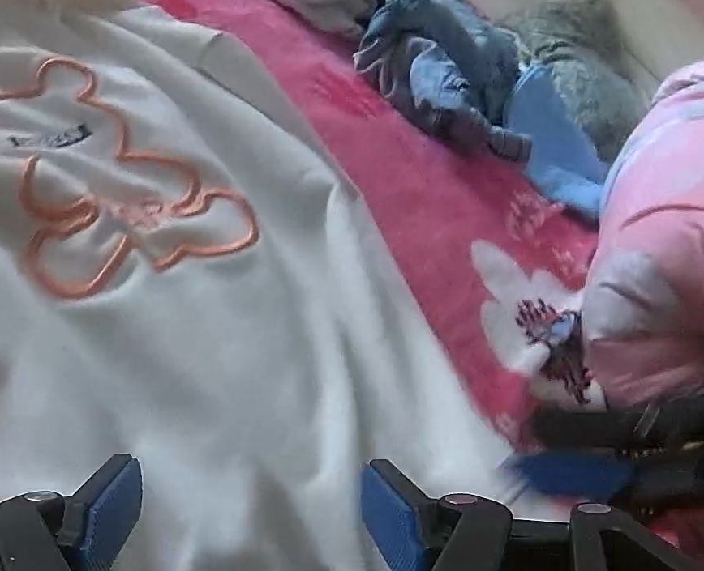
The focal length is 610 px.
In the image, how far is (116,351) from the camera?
0.748ft

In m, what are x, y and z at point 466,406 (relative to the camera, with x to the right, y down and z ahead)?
(0.067, 0.068, 0.343)

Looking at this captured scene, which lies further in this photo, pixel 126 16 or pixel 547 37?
pixel 547 37

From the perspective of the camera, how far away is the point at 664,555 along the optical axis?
8.0 centimetres

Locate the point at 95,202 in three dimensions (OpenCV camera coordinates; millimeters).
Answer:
(-114, -39, 255)

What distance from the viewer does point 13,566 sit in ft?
0.23

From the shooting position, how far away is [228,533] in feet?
0.70

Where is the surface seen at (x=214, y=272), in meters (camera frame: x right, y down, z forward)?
(-0.066, -0.007, 0.289)

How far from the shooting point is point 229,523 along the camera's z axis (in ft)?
0.71

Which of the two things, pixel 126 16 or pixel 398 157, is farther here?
pixel 398 157

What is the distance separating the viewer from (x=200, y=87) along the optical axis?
0.38 metres

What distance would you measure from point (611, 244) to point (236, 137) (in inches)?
12.71

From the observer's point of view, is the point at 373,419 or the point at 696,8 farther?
the point at 696,8

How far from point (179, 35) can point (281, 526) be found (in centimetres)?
33.4

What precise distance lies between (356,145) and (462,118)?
0.13 metres

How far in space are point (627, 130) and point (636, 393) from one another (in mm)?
712

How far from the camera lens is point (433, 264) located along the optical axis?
1.495 ft

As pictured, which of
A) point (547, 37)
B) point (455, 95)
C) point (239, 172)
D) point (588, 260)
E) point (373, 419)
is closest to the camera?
point (373, 419)

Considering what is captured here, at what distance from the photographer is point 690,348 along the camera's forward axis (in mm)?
446

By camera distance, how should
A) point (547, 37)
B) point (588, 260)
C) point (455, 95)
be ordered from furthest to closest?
point (547, 37), point (588, 260), point (455, 95)

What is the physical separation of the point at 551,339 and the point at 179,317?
1.092ft

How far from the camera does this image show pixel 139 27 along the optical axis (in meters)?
0.40

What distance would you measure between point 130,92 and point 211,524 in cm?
26.2
